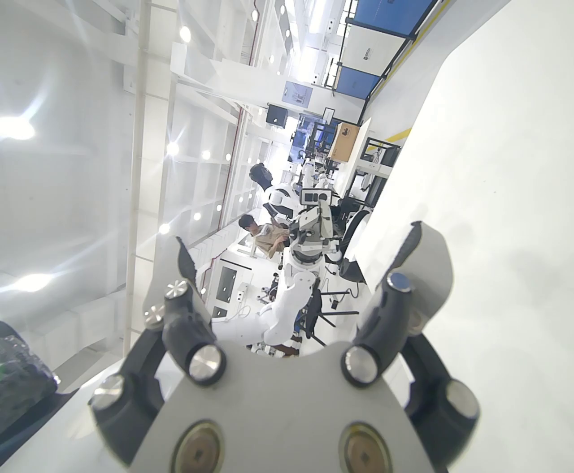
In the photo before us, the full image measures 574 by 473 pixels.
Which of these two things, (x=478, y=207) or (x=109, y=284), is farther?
(x=109, y=284)

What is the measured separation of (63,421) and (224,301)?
6014 mm

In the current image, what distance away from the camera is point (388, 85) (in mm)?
3390

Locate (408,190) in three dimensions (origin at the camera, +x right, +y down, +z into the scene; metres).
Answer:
(0.273, -0.083, 0.473)

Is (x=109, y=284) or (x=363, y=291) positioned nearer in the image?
(x=363, y=291)

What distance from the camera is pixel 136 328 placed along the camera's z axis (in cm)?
422.8

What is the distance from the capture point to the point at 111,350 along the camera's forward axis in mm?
4111

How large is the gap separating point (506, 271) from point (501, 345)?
73 millimetres

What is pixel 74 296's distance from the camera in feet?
10.523

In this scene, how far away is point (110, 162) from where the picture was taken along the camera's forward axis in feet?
10.145

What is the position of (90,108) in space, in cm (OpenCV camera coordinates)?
(-265.9, -154.5, 262.0)

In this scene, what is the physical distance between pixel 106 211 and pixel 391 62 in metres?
5.268

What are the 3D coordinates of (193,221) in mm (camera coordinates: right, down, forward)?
(-2540, -109, 5205)

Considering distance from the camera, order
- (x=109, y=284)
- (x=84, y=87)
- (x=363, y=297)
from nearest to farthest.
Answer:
1. (x=363, y=297)
2. (x=84, y=87)
3. (x=109, y=284)

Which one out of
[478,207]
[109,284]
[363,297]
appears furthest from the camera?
[109,284]

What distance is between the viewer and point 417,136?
0.513m

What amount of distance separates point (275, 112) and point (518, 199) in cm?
531.5

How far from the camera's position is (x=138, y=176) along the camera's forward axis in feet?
11.316

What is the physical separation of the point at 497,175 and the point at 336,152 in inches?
61.18

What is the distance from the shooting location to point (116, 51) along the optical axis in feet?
8.757

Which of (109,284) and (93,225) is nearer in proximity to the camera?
(93,225)

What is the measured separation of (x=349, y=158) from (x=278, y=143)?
437.4 cm

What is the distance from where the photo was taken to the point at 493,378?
0.621ft
